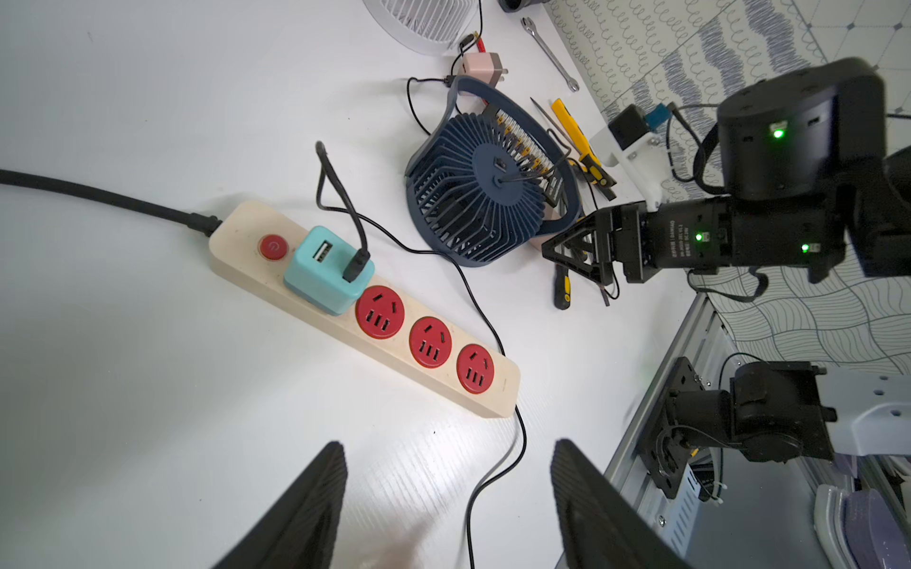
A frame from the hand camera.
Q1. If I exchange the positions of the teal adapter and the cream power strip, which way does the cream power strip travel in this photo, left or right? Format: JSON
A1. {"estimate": "left"}

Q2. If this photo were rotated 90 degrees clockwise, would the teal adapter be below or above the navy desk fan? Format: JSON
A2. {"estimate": "above"}

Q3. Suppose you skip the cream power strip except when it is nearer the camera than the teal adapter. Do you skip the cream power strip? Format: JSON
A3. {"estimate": "yes"}

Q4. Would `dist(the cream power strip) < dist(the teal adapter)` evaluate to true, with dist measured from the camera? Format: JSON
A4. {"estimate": "no"}

